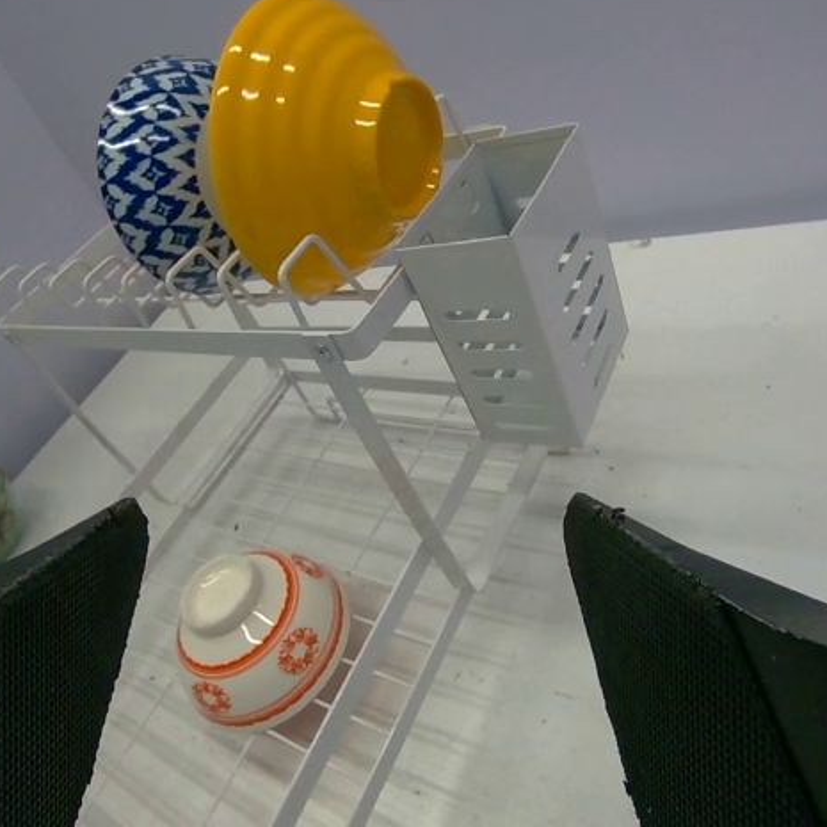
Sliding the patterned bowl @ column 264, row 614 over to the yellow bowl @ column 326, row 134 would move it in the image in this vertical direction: up.
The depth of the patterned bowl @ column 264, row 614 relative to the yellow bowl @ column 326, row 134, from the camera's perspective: farther.
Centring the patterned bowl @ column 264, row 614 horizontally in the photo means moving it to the right.
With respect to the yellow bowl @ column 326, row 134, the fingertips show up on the right side of the frame.
